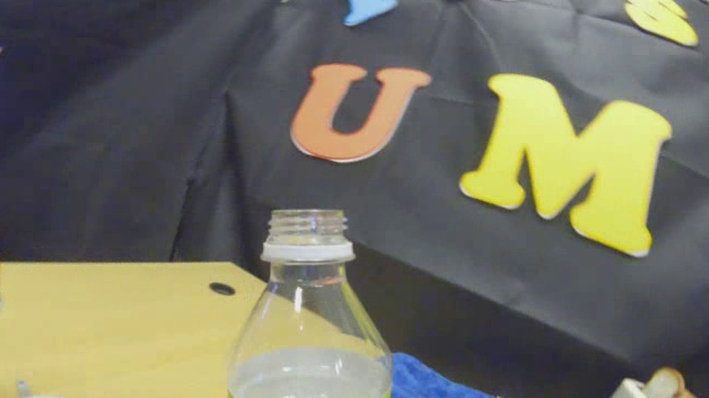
So which is further, pixel (x=11, y=197) or pixel (x=328, y=373)? pixel (x=11, y=197)
What is the depth value of pixel (x=575, y=117) in inches? 24 inches
How far does pixel (x=139, y=120) lie from the point of view of this shot in inches? 36 inches
